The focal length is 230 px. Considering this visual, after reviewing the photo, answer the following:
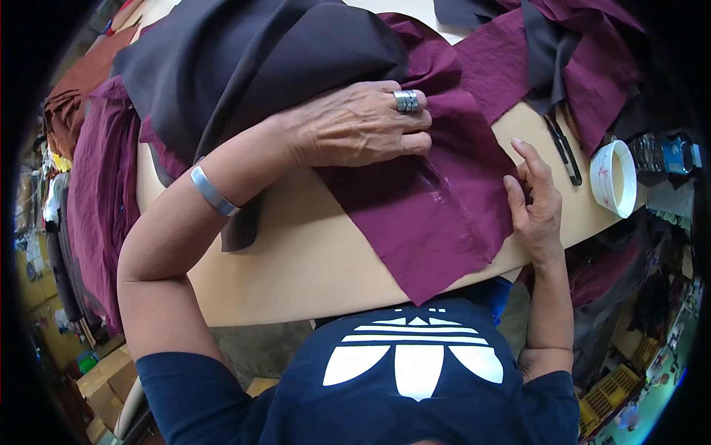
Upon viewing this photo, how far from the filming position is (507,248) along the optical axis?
218mm

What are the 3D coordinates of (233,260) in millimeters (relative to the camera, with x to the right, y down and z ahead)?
(-152, 31, 232)

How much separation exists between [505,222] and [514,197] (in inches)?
1.40

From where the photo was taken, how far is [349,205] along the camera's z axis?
219mm

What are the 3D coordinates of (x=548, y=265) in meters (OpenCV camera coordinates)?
(0.201, 0.035, 0.184)

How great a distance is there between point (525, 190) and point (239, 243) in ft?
1.016

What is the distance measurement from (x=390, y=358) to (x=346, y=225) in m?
0.134

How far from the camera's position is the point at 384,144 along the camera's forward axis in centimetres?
15.9

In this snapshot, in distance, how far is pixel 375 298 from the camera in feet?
0.802

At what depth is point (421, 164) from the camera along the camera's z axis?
0.666ft

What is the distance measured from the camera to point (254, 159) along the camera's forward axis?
0.455ft

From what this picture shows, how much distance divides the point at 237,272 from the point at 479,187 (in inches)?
11.19

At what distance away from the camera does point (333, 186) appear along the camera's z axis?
0.211 metres

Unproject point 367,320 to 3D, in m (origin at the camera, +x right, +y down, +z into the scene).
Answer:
(0.004, 0.092, 0.227)

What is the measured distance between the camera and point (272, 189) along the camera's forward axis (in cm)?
20.9

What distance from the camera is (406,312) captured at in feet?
0.776
